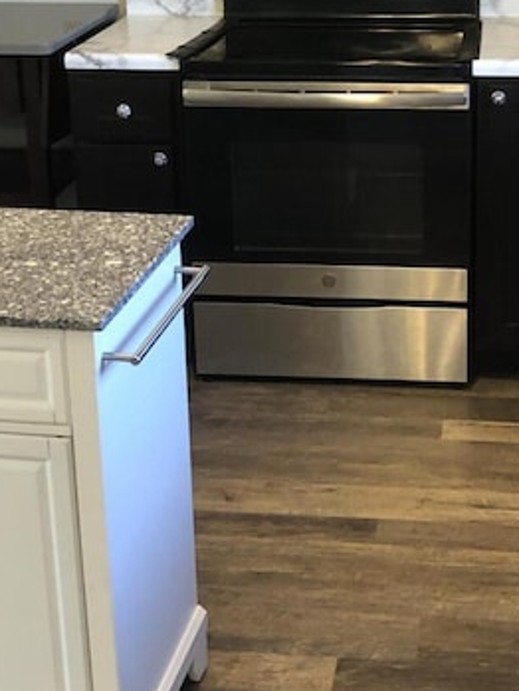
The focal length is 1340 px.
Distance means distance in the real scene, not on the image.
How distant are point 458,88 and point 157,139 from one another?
0.78m

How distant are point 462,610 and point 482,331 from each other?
98 centimetres

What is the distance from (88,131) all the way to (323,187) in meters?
0.62

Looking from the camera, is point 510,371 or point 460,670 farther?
point 510,371

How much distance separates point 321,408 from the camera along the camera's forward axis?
3415 millimetres

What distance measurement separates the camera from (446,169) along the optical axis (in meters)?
3.23

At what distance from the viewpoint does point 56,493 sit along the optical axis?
1956 mm

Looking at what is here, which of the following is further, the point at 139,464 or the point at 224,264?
the point at 224,264

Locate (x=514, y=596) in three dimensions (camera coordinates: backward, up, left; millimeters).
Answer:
(-2644, -478, -491)

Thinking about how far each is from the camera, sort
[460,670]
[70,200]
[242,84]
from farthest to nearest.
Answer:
[70,200], [242,84], [460,670]

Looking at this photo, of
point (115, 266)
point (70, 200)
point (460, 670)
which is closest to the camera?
point (115, 266)

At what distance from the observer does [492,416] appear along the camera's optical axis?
333 cm

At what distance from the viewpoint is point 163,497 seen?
222 cm

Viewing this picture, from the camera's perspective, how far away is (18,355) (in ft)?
6.17

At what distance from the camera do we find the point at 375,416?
3363 mm

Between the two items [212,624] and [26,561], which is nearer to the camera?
[26,561]

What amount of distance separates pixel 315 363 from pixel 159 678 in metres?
1.35

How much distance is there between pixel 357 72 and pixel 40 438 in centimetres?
158

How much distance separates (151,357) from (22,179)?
1.76 m

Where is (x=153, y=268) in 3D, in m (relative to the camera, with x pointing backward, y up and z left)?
(-2.00, 0.12, 0.16)

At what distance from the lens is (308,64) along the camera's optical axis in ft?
10.6

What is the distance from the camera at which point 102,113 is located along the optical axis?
3372mm

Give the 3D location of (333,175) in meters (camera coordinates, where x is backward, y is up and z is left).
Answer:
(-3.31, 0.42, -0.18)
